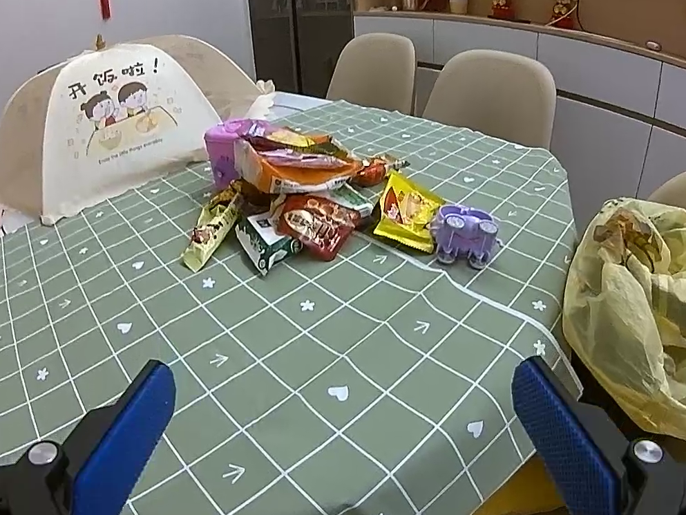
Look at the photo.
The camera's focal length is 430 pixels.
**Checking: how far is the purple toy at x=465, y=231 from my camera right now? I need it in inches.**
The range from the camera to the purple toy at x=465, y=231 is 16.5 in.

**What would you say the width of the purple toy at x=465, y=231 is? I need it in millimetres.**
The estimated width of the purple toy at x=465, y=231 is 73 mm.

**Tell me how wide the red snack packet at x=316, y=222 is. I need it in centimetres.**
To fit around the red snack packet at x=316, y=222, the fingers should spread 7.7 cm.

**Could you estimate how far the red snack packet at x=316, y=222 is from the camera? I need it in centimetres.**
Relative to the camera, the red snack packet at x=316, y=222 sits at a depth of 45.1 cm.

